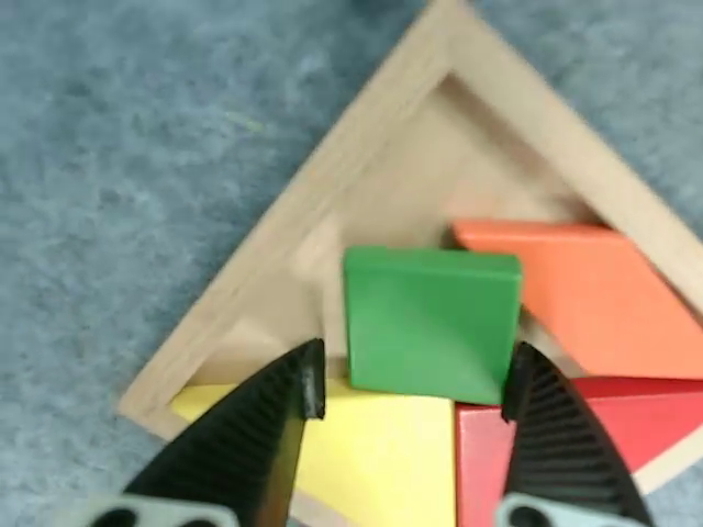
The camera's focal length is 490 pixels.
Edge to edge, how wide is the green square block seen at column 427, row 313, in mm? Something like 38 millimeters.
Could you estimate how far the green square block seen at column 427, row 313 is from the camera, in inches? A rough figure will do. 4 inches from the camera.
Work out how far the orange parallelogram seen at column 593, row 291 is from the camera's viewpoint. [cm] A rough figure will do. Close to 11 centimeters.
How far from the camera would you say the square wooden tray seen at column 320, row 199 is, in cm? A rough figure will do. I'd estimate 10 centimeters.
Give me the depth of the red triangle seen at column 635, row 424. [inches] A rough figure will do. Around 5 inches.
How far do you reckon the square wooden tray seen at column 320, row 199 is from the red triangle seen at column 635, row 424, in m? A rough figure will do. They're about 0.09 meters apart.
